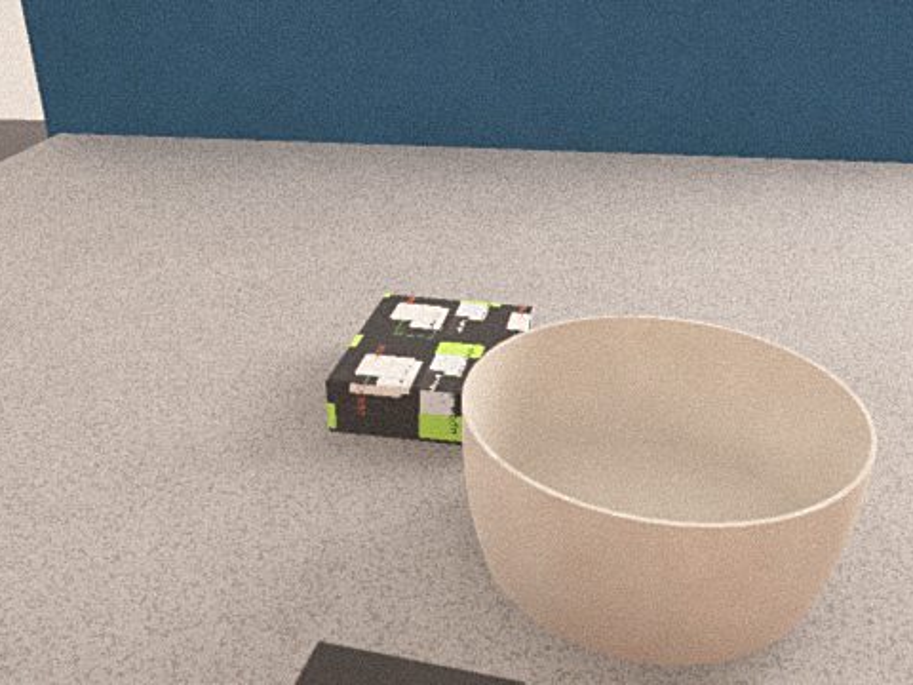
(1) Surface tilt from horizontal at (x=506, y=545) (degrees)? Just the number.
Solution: 83
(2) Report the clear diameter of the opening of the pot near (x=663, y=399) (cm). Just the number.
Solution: 13
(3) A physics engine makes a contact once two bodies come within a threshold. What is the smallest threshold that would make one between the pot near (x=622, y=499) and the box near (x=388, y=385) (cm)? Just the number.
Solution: 1
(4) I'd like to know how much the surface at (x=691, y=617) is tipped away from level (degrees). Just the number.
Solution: 81
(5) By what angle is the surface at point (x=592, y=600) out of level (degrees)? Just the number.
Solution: 82
